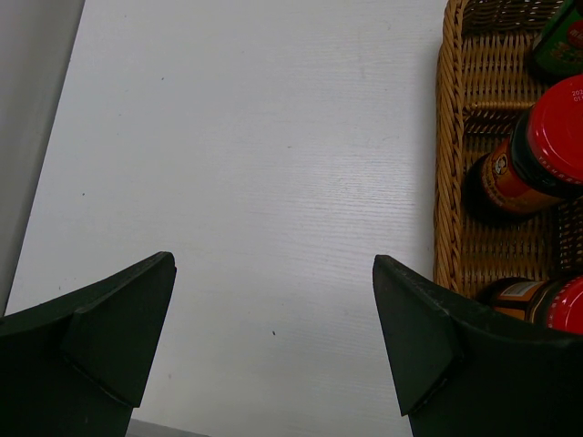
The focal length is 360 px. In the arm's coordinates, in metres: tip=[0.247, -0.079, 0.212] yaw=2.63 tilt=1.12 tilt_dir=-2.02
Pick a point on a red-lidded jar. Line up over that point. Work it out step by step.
Red-lidded jar: at (533, 172)
Spot straight below the gripper: (309, 286)
Gap right in the picture ≈ 0.146 m
Gap up in the picture ≈ 0.060 m
Picture right, in the arm's axes = (cos(yaw), sin(yaw)) = (cos(2.63), sin(2.63)) = (-0.872, 0.490)
Picture up, in the arm's axes = (-sin(yaw), cos(yaw)) = (-0.490, -0.872)
Move = gap right × picture right + gap up × picture up = 0.146 × (-0.872, 0.490) + 0.060 × (-0.490, -0.872) = (-0.157, 0.019) m
Goal = tip + move = (0.247, -0.079) + (-0.157, 0.019) = (0.090, -0.060) m
Distance to move = √((-0.157)² + 0.019²) = 0.158 m
Lined up to begin with (within 0.02 m)? 0.158 ≥ 0.02, so no
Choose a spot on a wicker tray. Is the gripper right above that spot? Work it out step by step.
Wicker tray: at (486, 86)
Spot straight below the gripper: (309, 286)
Gap right in the picture ≈ 0.178 m
Gap up in the picture ≈ 0.190 m
Picture right, in the arm's axes = (cos(yaw), sin(yaw)) = (cos(2.63), sin(2.63)) = (-0.872, 0.490)
Picture up, in the arm's axes = (-sin(yaw), cos(yaw)) = (-0.490, -0.872)
Move = gap right × picture right + gap up × picture up = 0.178 × (-0.872, 0.490) + 0.190 × (-0.490, -0.872) = (-0.248, -0.078) m
Goal = tip + move = (0.247, -0.079) + (-0.248, -0.078) = (-0.001, -0.157) m
Distance to move = √((-0.248)² + (-0.078)²) = 0.260 m
Lined up (within 0.02 m)? 0.260 ≥ 0.02, so no
